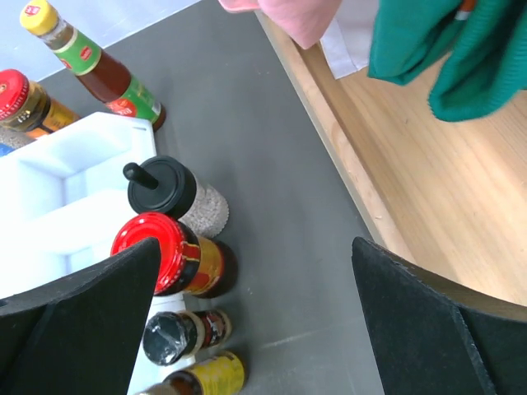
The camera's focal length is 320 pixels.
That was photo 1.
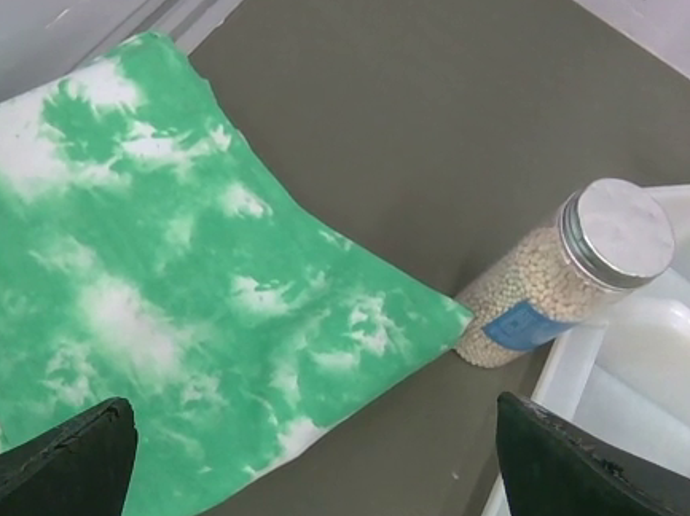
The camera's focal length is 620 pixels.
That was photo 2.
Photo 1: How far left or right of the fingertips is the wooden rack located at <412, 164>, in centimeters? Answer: 16.4 cm right
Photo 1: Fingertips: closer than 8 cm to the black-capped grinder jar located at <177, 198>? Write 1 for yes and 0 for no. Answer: 0
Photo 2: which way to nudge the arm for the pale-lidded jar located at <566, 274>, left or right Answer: right
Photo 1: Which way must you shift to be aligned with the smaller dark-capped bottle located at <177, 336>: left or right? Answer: left
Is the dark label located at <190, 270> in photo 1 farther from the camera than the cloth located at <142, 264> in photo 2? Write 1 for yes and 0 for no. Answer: 0
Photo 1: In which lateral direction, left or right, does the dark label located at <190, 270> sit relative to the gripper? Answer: left
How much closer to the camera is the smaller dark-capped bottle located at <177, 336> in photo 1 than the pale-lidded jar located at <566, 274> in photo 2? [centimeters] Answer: 6.1 cm
